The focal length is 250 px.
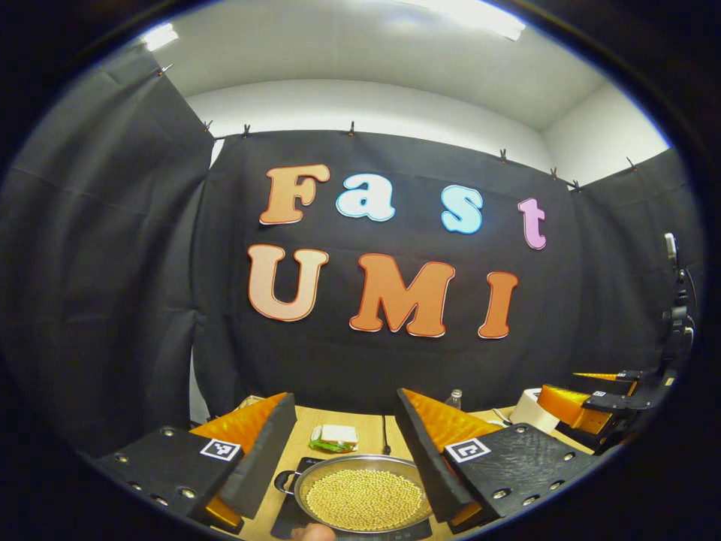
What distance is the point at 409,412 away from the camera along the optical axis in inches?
4.09

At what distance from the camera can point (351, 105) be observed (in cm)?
109.6

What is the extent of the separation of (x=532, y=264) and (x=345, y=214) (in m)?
0.83

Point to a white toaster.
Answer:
(534, 409)

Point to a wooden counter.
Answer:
(372,436)

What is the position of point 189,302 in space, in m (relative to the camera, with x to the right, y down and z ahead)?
(-0.662, 0.141, 0.757)

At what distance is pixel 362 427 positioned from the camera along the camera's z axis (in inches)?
26.04

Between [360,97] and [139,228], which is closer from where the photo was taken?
[139,228]

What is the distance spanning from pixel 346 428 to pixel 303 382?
0.34 metres

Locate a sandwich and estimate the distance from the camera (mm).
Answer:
(337, 437), 530 mm

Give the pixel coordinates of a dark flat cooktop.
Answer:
(290, 518)

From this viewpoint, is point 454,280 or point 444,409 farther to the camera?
point 454,280

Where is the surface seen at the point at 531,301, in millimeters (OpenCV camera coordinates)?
(743, 149, 840)

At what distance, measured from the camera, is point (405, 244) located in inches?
34.87

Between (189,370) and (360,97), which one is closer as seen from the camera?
(189,370)

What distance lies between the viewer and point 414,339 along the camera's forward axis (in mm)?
853

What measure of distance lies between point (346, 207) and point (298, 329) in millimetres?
575

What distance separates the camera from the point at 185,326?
0.71 m

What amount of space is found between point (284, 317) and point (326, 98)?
1.42m

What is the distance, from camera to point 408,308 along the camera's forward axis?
86.6 cm

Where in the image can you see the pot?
(363, 492)

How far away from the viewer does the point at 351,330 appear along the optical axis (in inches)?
34.03
